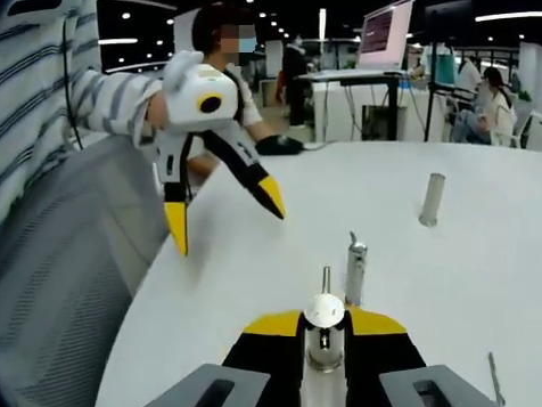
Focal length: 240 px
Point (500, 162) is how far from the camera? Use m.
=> 0.380 m
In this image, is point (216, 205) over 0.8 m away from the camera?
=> no
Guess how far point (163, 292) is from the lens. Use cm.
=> 22.7 cm
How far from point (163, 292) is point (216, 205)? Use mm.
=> 167 mm
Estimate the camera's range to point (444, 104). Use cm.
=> 154.2 cm
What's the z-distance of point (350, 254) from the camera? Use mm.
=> 160 mm
